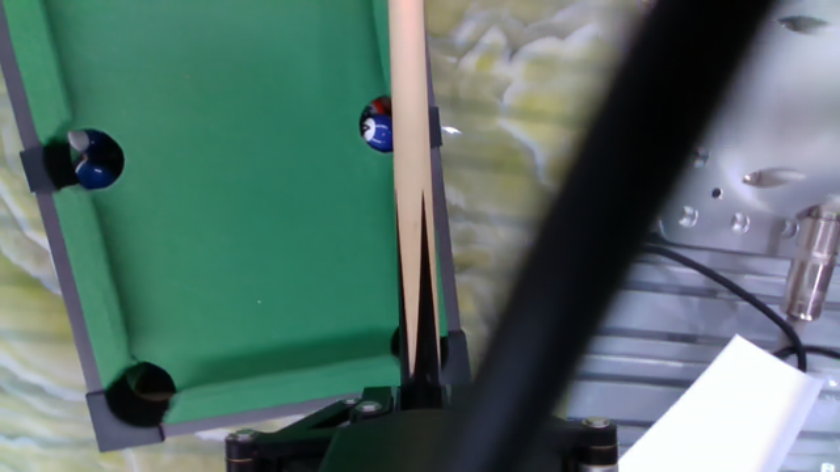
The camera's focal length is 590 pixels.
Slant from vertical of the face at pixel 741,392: 74 degrees
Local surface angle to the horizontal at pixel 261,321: 2 degrees
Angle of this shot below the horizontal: 75 degrees
